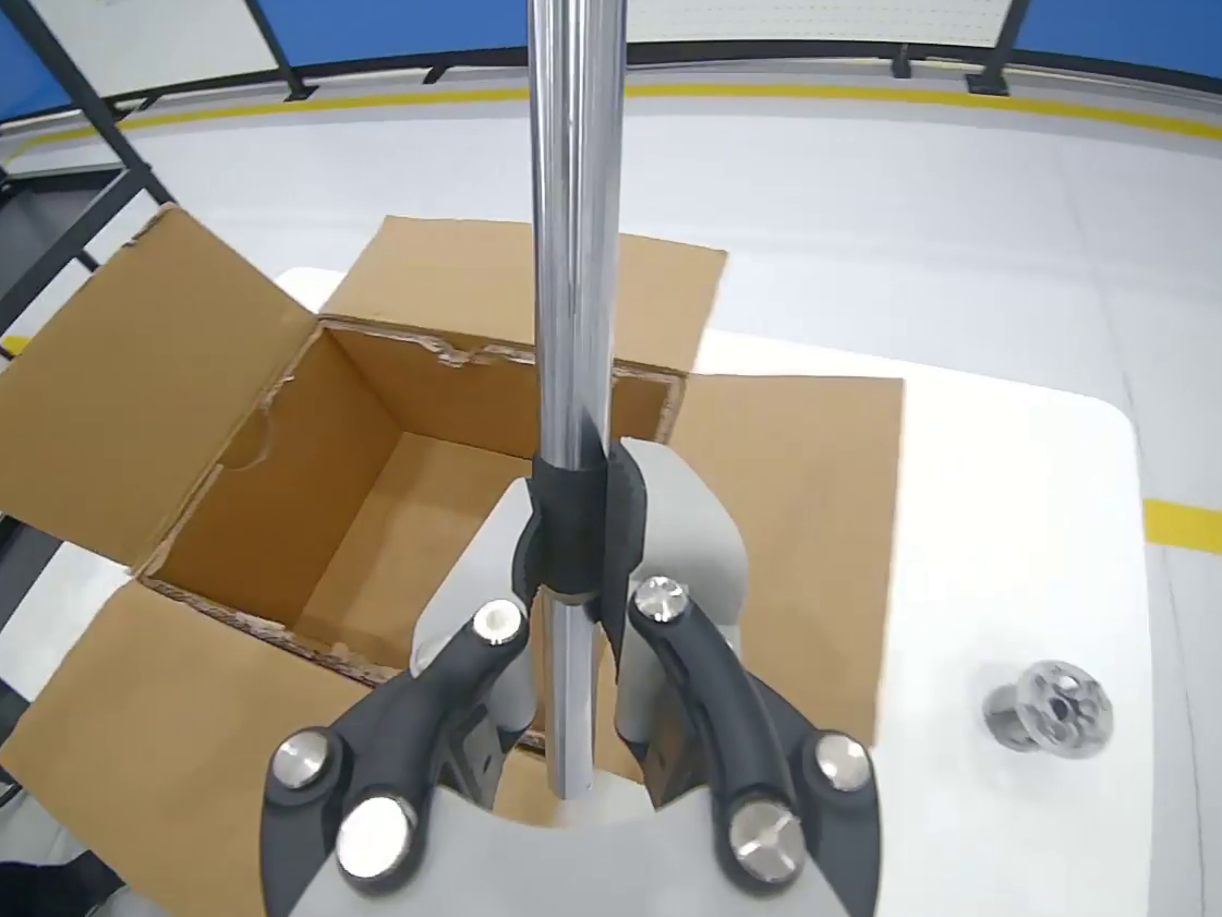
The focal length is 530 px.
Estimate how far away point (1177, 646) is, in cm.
84.9
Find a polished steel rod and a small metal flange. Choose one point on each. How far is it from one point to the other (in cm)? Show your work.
Polished steel rod: pixel (572, 209), depth ≈ 9.6 cm
Small metal flange: pixel (1050, 709), depth ≈ 31.2 cm
Difference in the image plane ≈ 34.4 cm
Depth difference = 31.2 − 9.6 = 21.6 cm
Total distance = √(difference in the image plane² + depth difference²) = √(34.4² + 21.6²) = 40.6 cm
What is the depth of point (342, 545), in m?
0.496
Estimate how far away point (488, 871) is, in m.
0.064
